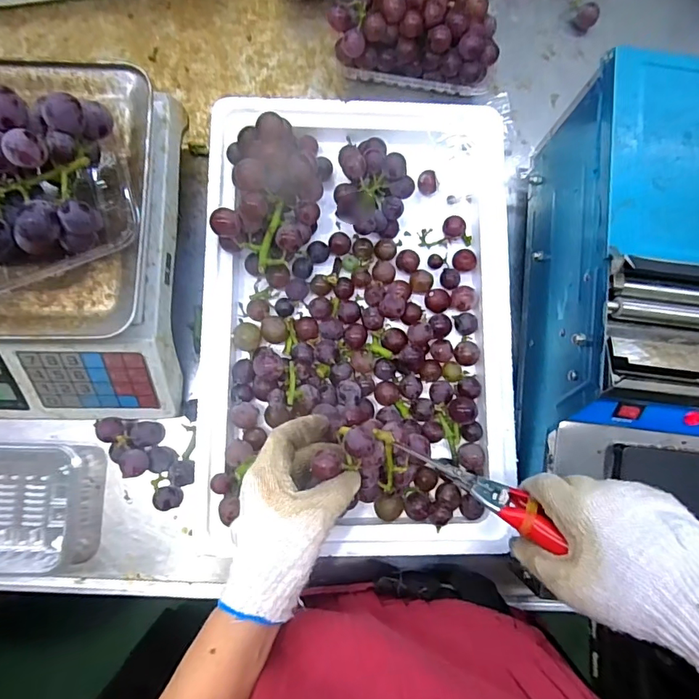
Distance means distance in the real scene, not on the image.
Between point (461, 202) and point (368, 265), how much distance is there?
0.129 meters

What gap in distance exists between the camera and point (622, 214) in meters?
0.348

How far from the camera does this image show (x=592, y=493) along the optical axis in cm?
29.7

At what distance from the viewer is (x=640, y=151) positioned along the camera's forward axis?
0.357 m

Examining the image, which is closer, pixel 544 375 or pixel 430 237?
pixel 544 375

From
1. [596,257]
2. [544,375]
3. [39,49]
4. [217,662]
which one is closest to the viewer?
[217,662]

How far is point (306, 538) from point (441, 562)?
0.230m

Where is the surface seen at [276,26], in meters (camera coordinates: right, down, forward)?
(-0.086, -0.379, 0.549)

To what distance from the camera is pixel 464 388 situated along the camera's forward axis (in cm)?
47.0

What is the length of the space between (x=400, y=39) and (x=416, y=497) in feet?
1.543

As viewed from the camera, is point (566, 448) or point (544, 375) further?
point (544, 375)

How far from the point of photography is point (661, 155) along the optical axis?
14.09 inches

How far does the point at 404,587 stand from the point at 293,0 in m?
0.641

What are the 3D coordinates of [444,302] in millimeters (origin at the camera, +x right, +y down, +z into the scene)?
(96, -47, 475)

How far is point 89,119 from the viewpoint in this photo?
1.152 feet

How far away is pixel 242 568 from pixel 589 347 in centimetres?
29.6

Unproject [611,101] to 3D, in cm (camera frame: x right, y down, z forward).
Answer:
(20.5, -19.5, 36.6)

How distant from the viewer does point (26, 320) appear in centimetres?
38.1

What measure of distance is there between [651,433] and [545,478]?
0.128 metres

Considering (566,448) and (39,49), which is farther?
(39,49)

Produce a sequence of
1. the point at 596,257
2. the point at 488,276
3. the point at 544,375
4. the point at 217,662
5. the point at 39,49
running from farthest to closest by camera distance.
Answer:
the point at 39,49
the point at 488,276
the point at 544,375
the point at 596,257
the point at 217,662

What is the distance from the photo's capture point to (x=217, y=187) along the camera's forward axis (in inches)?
18.40

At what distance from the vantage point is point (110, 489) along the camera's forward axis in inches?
18.42
